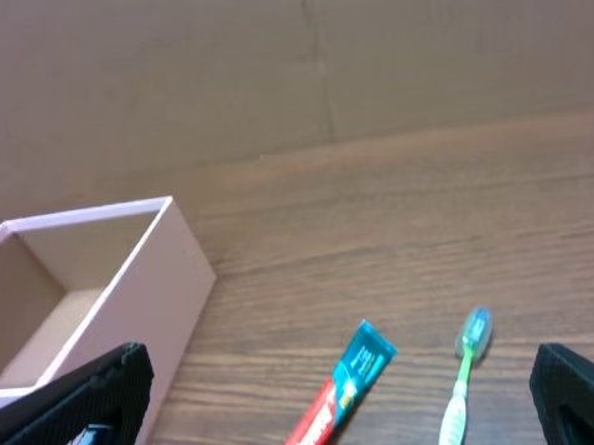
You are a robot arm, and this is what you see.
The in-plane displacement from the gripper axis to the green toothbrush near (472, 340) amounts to 0.093 m right and 0.118 m down.
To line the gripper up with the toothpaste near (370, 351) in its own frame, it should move 0.025 m right and 0.137 m down.
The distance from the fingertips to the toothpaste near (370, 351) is 0.208 m.
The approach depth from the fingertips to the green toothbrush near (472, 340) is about 0.146 m.
